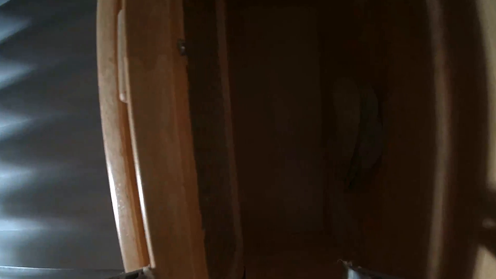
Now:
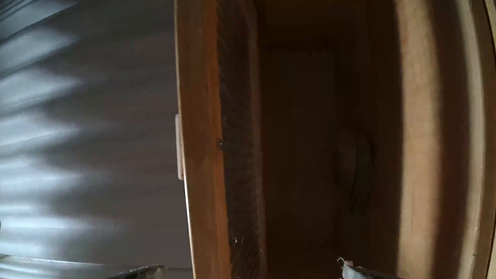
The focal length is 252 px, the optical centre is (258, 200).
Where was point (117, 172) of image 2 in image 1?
[72, 164]
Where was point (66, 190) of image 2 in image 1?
[18, 188]
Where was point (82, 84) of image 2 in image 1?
[36, 70]
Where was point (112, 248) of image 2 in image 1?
[71, 250]
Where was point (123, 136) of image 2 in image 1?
[77, 124]
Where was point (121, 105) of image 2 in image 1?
[75, 90]
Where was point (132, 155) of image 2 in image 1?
[88, 145]
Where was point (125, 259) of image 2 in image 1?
[86, 262]
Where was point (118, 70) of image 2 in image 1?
[72, 51]
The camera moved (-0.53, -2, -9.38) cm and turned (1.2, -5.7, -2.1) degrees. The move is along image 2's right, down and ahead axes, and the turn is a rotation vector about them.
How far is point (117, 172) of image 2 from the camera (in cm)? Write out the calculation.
In image 1: (72, 164)
Lens distortion: too large to triangulate
Depth ≈ 110.2 cm
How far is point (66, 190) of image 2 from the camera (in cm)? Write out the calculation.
In image 1: (18, 188)
Lens distortion: too large to triangulate
Depth ≈ 115.0 cm
